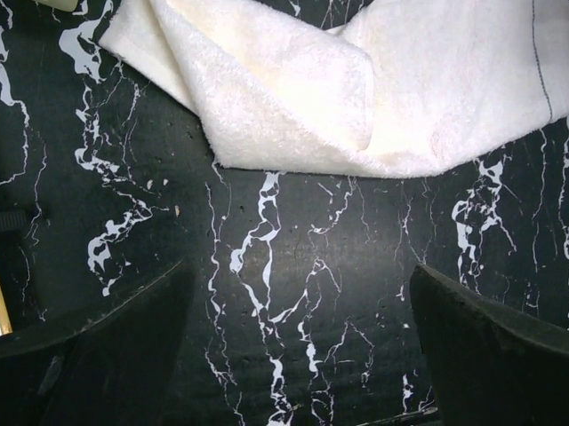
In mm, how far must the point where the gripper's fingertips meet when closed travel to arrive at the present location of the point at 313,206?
186

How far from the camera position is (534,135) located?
369 millimetres

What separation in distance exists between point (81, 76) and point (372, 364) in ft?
1.14

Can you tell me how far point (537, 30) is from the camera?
34.4cm

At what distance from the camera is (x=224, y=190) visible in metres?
0.32

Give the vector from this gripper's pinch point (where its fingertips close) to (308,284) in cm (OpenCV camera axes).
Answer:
(1.5, 4.3, 19.2)

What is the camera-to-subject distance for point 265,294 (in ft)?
1.10

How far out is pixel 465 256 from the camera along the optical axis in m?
0.37

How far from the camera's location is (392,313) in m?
0.36

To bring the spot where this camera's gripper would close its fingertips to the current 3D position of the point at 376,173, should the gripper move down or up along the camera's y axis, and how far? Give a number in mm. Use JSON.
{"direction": "up", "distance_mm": 53}

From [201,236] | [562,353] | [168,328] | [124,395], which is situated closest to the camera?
[562,353]

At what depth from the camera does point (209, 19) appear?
0.29 m

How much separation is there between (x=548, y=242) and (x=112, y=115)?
43.1 cm

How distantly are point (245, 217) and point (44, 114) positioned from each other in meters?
0.16

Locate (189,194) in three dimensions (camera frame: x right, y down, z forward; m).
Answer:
(-0.075, -0.014, 0.310)

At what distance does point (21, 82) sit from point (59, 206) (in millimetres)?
90

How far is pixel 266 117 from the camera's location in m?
0.28

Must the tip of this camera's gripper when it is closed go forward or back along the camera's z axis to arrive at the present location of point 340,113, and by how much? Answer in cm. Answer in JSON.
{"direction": "forward", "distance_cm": 14.6}

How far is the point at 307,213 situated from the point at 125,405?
0.25 m

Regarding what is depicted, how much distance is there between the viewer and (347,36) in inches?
12.37

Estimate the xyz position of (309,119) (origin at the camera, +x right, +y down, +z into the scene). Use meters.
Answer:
(0.019, -0.069, 0.284)

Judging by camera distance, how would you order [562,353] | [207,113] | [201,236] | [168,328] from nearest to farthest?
[562,353] → [168,328] → [207,113] → [201,236]

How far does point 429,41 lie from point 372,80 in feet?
0.24

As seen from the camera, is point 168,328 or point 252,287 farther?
point 252,287

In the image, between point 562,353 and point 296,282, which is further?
point 296,282

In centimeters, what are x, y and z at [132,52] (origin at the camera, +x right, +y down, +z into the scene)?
(-10.7, -11.3, 27.5)
